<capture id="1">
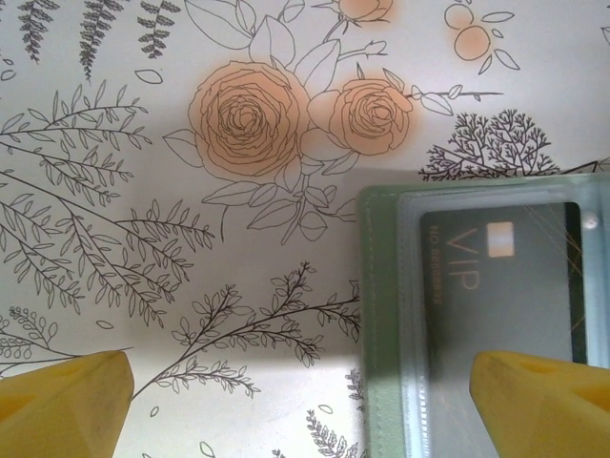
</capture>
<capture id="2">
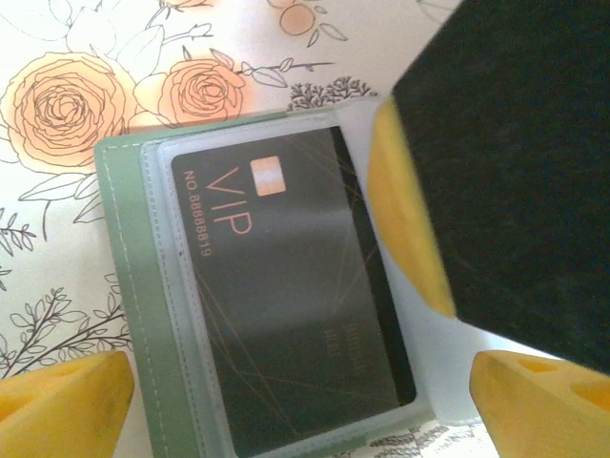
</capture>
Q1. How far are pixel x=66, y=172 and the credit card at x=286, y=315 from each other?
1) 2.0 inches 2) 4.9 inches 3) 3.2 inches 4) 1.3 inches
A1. 3

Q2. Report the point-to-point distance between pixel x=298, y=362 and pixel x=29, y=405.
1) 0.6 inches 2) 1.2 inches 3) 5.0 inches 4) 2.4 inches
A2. 4

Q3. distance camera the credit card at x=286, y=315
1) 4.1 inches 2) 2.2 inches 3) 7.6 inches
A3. 1

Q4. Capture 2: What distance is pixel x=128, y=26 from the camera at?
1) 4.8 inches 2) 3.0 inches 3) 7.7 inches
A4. 1

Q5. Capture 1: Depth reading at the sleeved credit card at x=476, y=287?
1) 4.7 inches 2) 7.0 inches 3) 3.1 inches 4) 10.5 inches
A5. 1

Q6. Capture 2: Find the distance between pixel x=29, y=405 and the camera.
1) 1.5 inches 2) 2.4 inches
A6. 2

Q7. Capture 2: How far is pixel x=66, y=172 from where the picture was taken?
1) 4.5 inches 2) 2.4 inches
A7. 1

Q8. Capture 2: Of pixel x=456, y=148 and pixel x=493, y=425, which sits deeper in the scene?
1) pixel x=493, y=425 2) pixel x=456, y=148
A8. 1

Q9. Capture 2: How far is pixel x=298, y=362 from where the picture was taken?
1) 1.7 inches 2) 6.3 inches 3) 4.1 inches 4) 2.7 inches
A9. 3

